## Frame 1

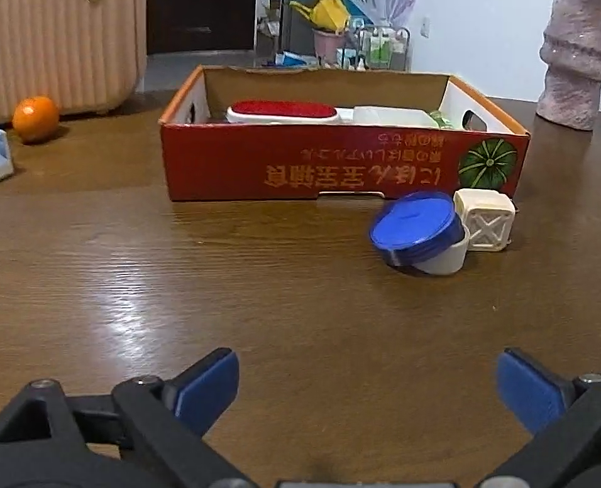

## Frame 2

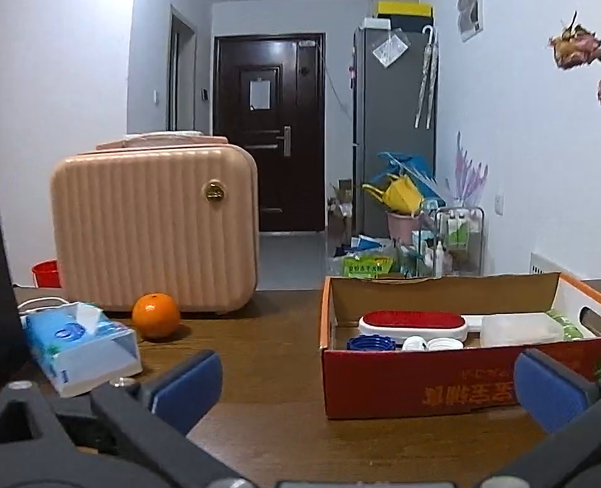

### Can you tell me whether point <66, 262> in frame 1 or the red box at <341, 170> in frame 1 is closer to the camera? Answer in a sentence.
Point <66, 262> in frame 1 is closer.

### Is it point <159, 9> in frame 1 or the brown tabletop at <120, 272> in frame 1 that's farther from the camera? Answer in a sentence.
That would be point <159, 9> in frame 1.

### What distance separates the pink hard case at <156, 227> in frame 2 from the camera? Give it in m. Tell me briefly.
Roughly 0.626 m from the viewpoint.

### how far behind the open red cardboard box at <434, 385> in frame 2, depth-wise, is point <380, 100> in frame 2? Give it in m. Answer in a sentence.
The gap is 2.701 m.

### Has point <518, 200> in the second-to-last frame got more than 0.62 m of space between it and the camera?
no

